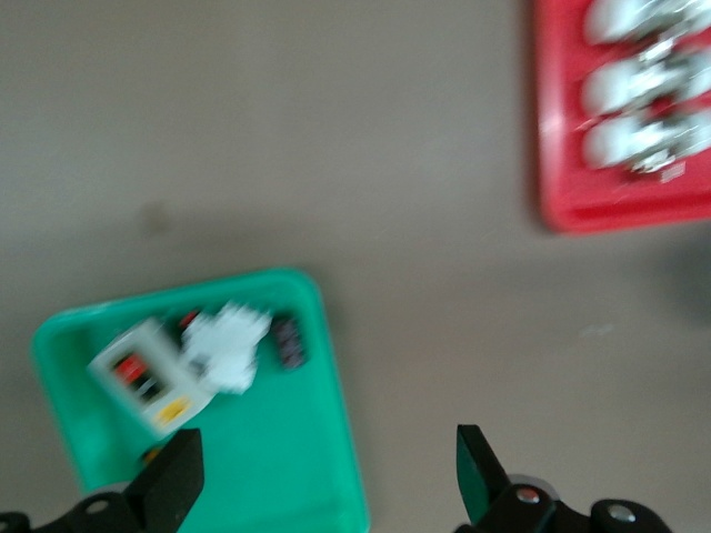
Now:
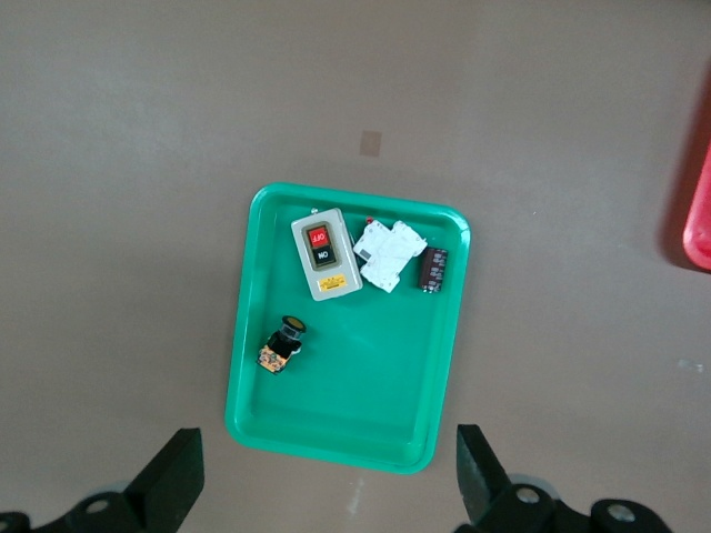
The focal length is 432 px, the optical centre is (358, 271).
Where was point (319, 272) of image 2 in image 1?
[152, 405]
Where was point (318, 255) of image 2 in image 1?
[141, 388]
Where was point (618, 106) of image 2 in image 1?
[430, 77]
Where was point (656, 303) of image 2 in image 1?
[541, 281]
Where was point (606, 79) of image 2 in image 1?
[406, 49]
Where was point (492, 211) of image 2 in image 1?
[333, 248]
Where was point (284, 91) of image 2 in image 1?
[15, 193]
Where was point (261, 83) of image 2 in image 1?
out of view
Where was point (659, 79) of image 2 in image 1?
[465, 31]
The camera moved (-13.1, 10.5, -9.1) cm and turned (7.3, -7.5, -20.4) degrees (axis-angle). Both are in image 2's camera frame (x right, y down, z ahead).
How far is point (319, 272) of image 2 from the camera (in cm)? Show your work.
In image 1: (152, 405)
Lens distortion: small
With the camera's turn undone = (152, 405) rotated by (-7.3, 7.5, 20.4) degrees = (169, 387)
Disparity in x = 169 - 319 = -150 px
Pixels from centre = 169 - 358 = -189 px
Depth = (focal length * move right - pixels from centre * move ahead) / disparity = (432 * (-13.1) - (-189) * (-9.1)) / (-150) = (-5659.2 - 1719.9) / (-150) = -7379.1 / (-150) = 49.2 cm
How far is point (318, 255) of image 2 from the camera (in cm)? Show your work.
In image 1: (141, 388)
Lens distortion: small
With the camera's turn undone = (141, 388) rotated by (-7.3, 7.5, 20.4) degrees = (166, 367)
Disparity in x = 166 - 318 = -152 px
Pixels from centre = 166 - 358 = -192 px
Depth = (focal length * move right - pixels from centre * move ahead) / disparity = (432 * (-13.1) - (-192) * (-9.1)) / (-152) = (-5659.2 - 1747.2) / (-152) = -7406.4 / (-152) = 48.7 cm
